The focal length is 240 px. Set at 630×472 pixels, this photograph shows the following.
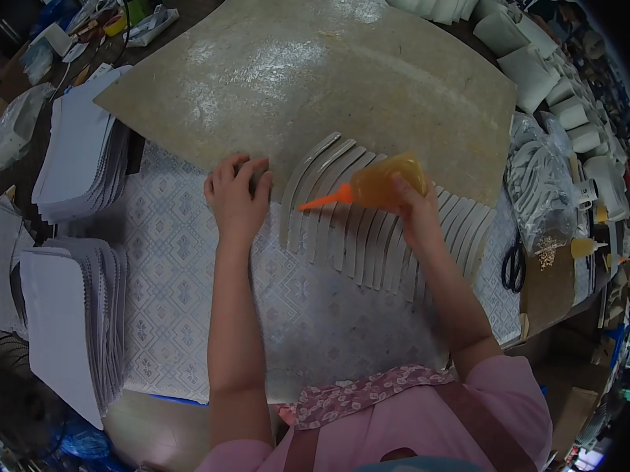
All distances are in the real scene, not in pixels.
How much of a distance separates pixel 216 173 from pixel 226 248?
0.12 m

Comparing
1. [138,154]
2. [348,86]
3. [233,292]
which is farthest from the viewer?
[348,86]

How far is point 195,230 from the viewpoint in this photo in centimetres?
35.4

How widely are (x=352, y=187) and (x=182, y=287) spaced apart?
1.000ft

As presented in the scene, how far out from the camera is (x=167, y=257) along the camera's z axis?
343 mm

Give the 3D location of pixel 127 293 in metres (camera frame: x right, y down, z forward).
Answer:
(-0.325, 0.100, 0.322)

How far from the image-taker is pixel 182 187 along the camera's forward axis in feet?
1.17

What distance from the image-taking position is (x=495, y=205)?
424mm

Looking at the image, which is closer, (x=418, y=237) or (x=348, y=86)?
(x=418, y=237)

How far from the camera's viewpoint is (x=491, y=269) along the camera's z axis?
0.43 meters

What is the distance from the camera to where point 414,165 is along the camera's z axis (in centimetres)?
29.7

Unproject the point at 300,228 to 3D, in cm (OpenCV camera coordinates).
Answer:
(-2.2, -1.2, 37.5)

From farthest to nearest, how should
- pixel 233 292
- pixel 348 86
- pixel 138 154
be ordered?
1. pixel 348 86
2. pixel 138 154
3. pixel 233 292

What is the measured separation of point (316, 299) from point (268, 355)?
0.12 m

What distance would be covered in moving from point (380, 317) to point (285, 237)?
20.4 centimetres

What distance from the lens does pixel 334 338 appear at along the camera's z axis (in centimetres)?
36.4

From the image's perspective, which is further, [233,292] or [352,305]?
[352,305]

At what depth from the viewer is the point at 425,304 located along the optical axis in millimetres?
394

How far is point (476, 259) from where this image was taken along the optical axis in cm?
41.2

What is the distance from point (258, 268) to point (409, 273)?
0.819 feet

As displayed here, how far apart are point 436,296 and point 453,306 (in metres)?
0.04

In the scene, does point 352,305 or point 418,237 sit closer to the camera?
point 418,237

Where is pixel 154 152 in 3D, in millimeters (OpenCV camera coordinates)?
(-291, -157, 355)
